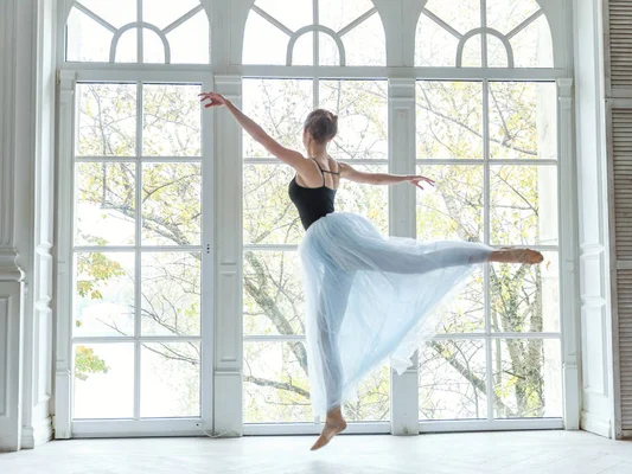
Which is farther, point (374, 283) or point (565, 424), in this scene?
point (565, 424)

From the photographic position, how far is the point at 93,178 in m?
4.84

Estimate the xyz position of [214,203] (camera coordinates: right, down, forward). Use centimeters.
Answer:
(-61, -20, 480)

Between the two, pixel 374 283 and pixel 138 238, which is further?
pixel 138 238

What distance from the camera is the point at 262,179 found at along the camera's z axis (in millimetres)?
4910

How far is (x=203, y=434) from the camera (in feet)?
15.6

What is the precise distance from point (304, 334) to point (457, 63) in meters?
1.95

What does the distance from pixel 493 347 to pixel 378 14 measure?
7.22 feet

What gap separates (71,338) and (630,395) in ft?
10.7

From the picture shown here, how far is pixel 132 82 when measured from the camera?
4.85 metres

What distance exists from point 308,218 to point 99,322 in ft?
5.15

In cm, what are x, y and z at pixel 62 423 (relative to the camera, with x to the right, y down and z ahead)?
(-149, 110, 468)

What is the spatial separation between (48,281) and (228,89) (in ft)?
5.11

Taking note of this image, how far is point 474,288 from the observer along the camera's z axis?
16.9 ft

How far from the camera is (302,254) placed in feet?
13.1

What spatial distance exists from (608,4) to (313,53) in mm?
1778

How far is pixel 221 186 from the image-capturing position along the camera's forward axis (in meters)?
4.79

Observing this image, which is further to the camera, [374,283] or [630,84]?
[630,84]

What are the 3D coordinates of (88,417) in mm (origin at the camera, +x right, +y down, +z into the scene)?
(-1363, 1082, 4774)

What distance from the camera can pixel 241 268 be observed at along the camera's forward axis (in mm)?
4778

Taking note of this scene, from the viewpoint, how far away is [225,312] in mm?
4754
